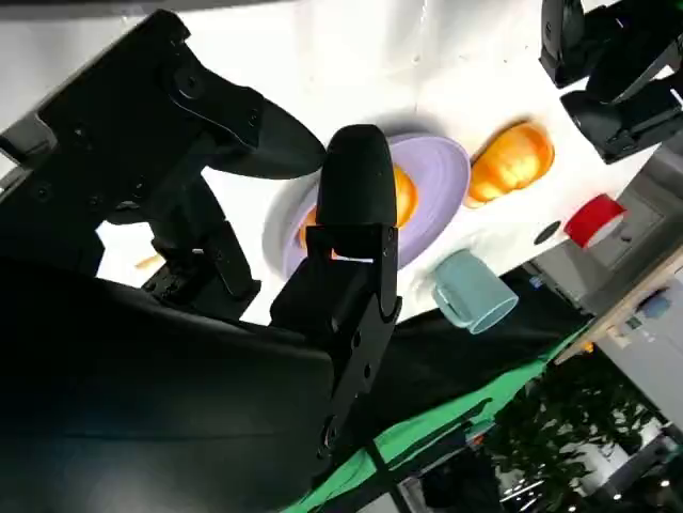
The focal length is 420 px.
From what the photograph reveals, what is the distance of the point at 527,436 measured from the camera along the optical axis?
12.682 feet

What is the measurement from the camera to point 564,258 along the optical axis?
2.170 meters

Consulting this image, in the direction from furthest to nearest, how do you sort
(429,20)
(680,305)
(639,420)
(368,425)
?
(639,420) > (680,305) > (368,425) > (429,20)

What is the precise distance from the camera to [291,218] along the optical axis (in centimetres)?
33.7

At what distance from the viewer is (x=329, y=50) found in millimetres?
247

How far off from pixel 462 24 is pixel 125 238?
0.883 ft

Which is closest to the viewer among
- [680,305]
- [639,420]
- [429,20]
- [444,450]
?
[429,20]

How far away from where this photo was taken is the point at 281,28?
8.74 inches

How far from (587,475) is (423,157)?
4804 mm

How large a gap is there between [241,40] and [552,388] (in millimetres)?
4405

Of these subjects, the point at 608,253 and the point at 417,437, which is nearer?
the point at 417,437

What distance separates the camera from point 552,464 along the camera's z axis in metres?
3.822

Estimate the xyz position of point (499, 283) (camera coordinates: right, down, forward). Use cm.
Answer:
(20.7, 3.0, 54.6)

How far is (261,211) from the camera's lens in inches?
12.36

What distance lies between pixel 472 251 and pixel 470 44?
34.2 centimetres

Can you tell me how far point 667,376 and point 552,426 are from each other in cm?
202.2

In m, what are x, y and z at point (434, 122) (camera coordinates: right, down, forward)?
(0.077, -0.115, 0.345)

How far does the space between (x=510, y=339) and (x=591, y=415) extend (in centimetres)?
348.3

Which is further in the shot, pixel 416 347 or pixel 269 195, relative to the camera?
pixel 416 347

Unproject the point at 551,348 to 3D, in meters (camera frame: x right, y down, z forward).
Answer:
(0.559, 0.236, 1.110)

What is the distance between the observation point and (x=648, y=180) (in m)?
1.882

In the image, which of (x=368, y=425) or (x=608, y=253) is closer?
(x=368, y=425)

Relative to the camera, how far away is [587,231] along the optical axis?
703 millimetres
